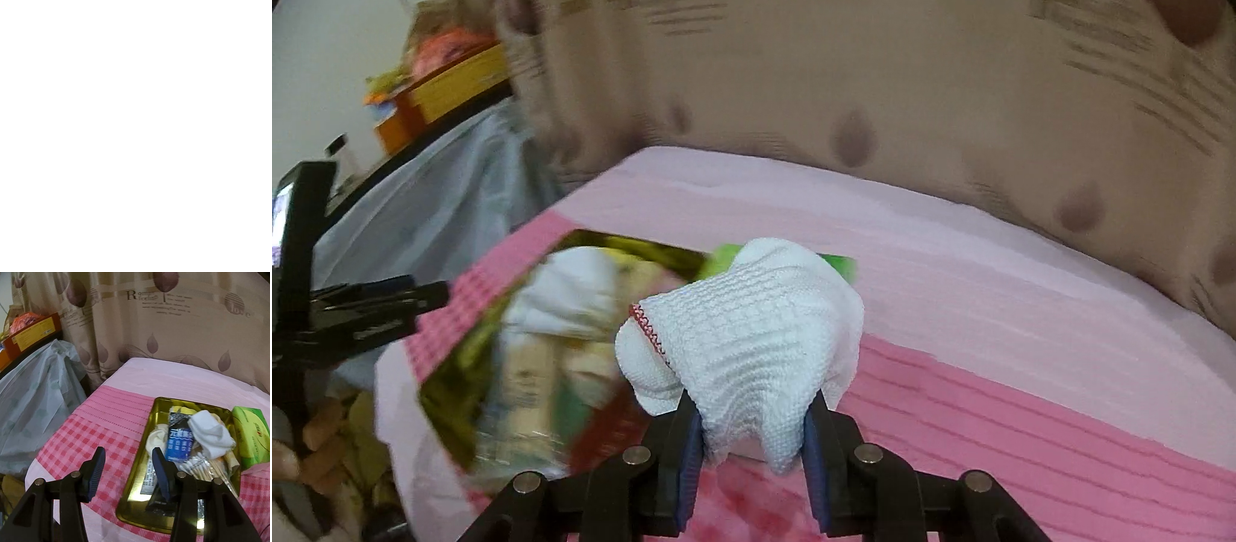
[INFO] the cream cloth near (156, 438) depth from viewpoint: 20.6 cm.
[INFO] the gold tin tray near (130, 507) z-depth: 15.7 cm.
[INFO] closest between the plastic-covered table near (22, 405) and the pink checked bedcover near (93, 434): The pink checked bedcover.
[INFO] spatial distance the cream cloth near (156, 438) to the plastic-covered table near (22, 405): 65.2 cm.
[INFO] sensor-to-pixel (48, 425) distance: 58.3 cm.
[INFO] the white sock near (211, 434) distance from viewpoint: 14.5 cm.
